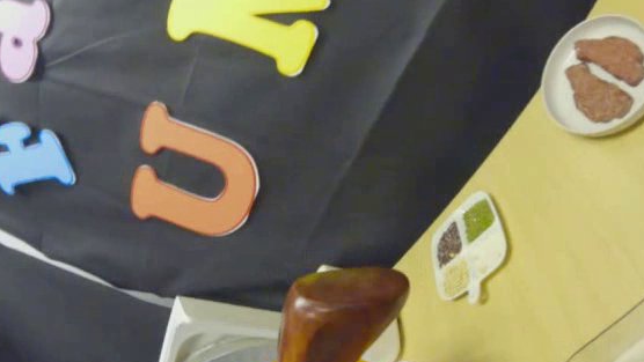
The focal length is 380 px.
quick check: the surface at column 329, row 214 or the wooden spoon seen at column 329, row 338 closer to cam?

The wooden spoon seen at column 329, row 338

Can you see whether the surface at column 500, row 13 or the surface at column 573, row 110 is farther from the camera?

The surface at column 500, row 13

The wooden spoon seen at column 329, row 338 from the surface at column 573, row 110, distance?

51.9 cm

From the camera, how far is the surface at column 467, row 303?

52.9 cm

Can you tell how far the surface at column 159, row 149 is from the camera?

75.2 cm

